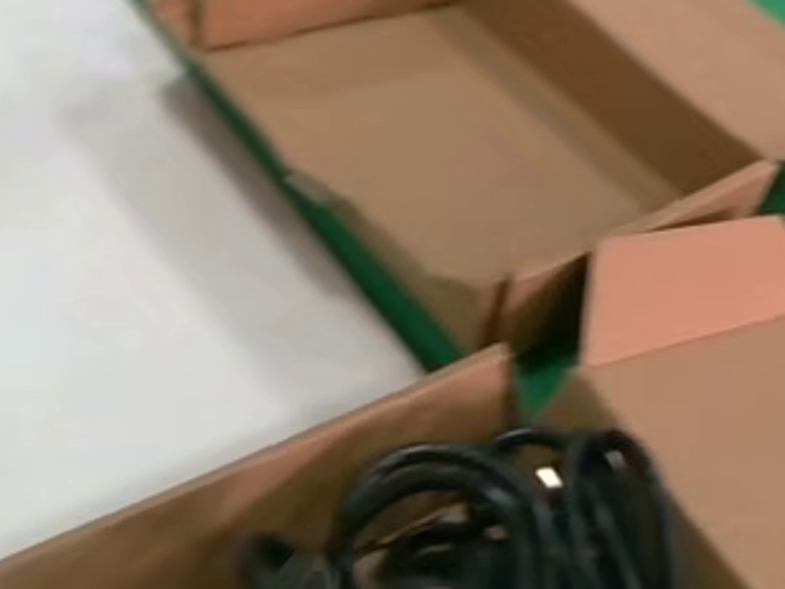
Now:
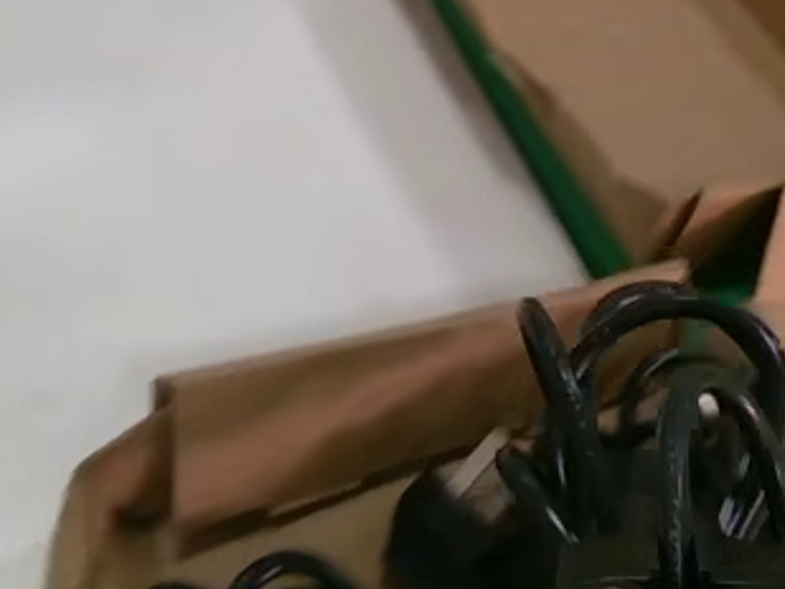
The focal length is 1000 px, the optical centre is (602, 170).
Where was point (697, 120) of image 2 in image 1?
[513, 199]
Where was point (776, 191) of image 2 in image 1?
[583, 259]
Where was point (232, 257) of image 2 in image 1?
[50, 430]
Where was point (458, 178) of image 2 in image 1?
[279, 303]
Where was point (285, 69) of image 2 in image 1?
[87, 228]
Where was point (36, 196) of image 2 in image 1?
out of view
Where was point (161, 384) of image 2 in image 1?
out of view
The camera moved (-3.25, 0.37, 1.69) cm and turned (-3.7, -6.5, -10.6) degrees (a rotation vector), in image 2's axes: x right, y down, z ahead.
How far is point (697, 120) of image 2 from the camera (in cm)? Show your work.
Same point in image 1: (513, 199)
Lens distortion: small
Without the rotation = (513, 199) rotated by (3.7, 6.5, 10.6) degrees = (628, 128)
Disparity in x = 628 - 697 = -69 px
Pixels from centre = 628 - 602 = 26 px
Depth = (focal length * move right - pixels from centre * move ahead) / disparity = (1000 * (-3.25) - 26 * 1.69) / (-69) = (-3250 - 43.94) / (-69) = -3293.94 / (-69) = 47.7 cm
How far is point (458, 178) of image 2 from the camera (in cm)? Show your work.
Same point in image 1: (279, 303)
Lens distortion: small
Without the rotation = (279, 303) rotated by (3.7, 6.5, 10.6) degrees = (389, 186)
Disparity in x = 389 - 458 = -69 px
Pixels from centre = 389 - 602 = -213 px
Depth = (focal length * move right - pixels from centre * move ahead) / disparity = (1000 * (-3.25) - (-213) * 1.69) / (-69) = (-3250 - (-359.97)) / (-69) = -2890.03 / (-69) = 41.9 cm
